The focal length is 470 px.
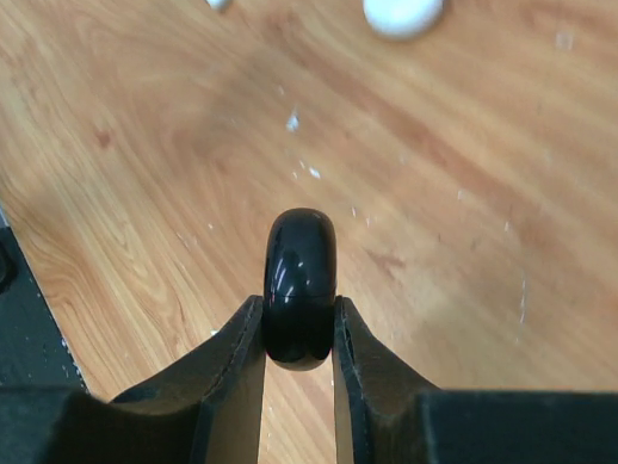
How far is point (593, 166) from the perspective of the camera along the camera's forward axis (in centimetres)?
21.9

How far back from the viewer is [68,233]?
36.8 centimetres

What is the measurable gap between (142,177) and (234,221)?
0.096 metres

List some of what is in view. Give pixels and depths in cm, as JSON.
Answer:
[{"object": "black charging case", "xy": [300, 279], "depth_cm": 12.5}]

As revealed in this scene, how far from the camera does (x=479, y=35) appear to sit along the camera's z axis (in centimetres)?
26.5

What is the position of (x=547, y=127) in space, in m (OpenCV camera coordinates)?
(0.121, -0.053, 0.234)

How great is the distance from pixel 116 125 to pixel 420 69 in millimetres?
245

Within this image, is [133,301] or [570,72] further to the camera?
[133,301]

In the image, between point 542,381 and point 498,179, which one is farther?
point 498,179

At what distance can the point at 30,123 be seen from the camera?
436 millimetres

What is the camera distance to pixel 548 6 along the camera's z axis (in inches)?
9.91

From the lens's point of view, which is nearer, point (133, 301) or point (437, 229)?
point (437, 229)

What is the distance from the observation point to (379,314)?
0.795 ft

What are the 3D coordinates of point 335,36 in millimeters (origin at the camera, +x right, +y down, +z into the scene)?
(18, -129, 309)

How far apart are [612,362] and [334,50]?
237 mm

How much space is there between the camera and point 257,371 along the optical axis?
0.379 feet

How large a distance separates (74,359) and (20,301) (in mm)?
83

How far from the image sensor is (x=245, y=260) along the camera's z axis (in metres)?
0.289
